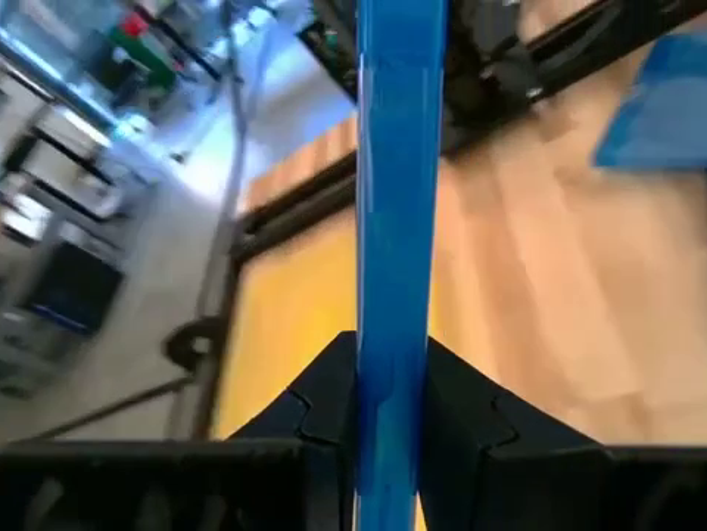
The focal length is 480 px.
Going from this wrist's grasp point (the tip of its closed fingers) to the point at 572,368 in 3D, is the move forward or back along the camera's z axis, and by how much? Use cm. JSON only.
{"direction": "forward", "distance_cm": 20.2}

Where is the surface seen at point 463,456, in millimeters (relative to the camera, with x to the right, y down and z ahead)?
(15, 27, 66)

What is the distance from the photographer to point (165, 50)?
4230 mm

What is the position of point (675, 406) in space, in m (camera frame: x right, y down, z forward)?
(0.178, 0.078, 0.265)

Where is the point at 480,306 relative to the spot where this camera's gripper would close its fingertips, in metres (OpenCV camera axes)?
(0.094, 0.012, 0.272)

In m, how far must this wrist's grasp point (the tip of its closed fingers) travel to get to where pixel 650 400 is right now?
0.239

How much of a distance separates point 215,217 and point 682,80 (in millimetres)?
2808

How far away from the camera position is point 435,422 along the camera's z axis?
78 millimetres

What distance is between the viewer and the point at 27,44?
3881 millimetres

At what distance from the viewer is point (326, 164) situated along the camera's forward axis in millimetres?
644

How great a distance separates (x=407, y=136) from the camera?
6.9cm

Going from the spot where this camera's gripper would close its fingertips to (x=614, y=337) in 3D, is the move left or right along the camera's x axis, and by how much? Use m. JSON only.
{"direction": "right", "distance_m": 0.159}

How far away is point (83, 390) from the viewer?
9.350ft

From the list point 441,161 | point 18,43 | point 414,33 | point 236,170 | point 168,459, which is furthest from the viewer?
point 18,43

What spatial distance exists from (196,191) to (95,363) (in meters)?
1.329

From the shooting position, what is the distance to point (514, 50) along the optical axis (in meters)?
0.443

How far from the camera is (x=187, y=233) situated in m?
3.075

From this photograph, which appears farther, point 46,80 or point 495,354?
point 46,80

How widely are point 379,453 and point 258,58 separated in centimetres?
445.6

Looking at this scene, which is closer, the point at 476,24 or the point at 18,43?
the point at 476,24

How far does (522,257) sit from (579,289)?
0.184ft

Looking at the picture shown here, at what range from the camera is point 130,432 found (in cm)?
229.1

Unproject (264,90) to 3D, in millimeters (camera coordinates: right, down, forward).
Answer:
(-668, -1305, 3555)

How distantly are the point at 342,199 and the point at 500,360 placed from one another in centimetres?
29.7

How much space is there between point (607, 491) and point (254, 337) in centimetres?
53.5

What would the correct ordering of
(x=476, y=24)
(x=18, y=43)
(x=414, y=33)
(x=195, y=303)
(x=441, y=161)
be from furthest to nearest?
(x=18, y=43) → (x=195, y=303) → (x=441, y=161) → (x=476, y=24) → (x=414, y=33)

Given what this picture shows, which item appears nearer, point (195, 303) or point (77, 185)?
point (195, 303)
